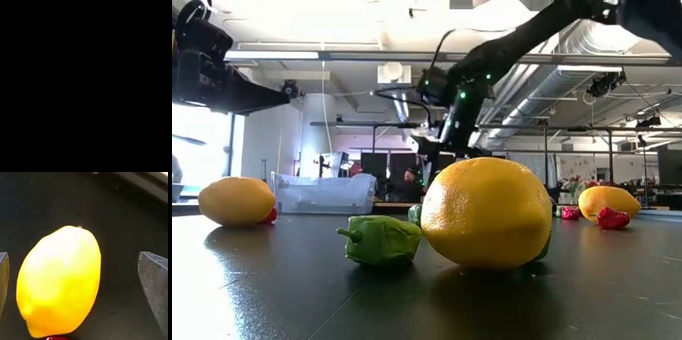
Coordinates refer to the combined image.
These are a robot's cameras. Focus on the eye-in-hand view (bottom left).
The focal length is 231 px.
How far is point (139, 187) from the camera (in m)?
0.167
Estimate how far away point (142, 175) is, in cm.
16.8
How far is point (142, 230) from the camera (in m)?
0.176
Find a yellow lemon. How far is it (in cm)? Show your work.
Location: (59, 280)
Edges: (58, 229), (58, 334)
Apparent size = 334 - 229 = 105 px
Physical size ≈ 6.0 cm
Depth = focal length * physical size / apparent size = 231 * 6.0 / 105 = 13.2 cm
